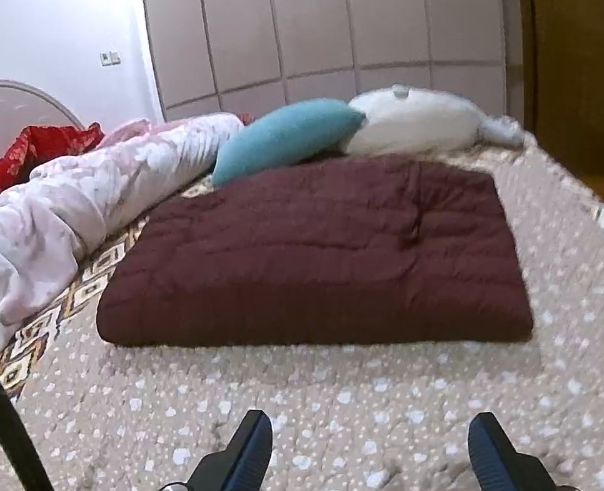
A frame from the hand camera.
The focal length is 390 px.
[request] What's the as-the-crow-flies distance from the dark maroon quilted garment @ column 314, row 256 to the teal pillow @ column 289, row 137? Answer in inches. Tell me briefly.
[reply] I'd say 26.4 inches.
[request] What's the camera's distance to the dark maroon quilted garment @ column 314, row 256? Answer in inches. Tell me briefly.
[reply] 14.7 inches.
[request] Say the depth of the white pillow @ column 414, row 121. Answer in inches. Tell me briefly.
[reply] Its depth is about 36.9 inches.
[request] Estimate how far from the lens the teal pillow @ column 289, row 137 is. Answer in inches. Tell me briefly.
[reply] It's roughly 38.4 inches from the lens.
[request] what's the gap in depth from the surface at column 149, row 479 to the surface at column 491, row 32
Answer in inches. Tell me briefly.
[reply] It's 58.4 inches deeper.
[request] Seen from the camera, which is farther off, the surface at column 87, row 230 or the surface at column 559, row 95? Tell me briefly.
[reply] The more distant is the surface at column 559, row 95.
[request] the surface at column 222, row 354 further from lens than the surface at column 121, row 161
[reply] no
